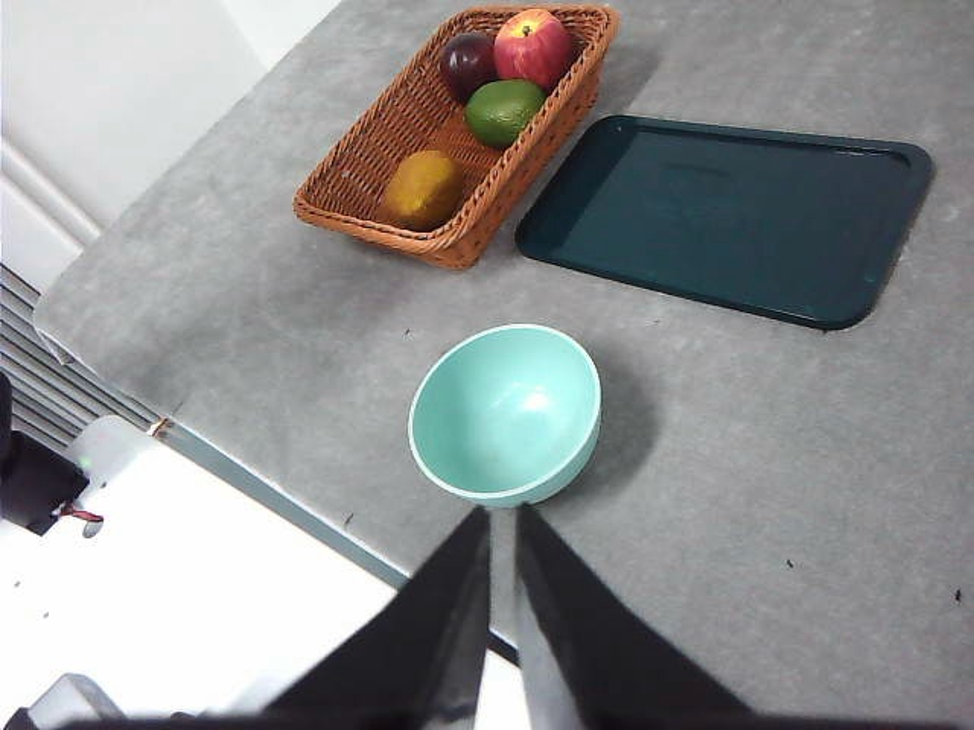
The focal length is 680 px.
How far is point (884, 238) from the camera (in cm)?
44.2
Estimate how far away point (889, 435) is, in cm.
37.6
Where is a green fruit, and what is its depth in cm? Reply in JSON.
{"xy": [502, 111], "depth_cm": 57.5}
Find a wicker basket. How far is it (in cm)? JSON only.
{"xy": [367, 166], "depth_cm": 63.3}
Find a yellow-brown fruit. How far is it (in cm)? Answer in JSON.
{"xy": [422, 189], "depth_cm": 56.1}
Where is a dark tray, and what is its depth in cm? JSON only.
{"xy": [729, 215], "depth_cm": 49.8}
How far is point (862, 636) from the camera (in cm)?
32.8
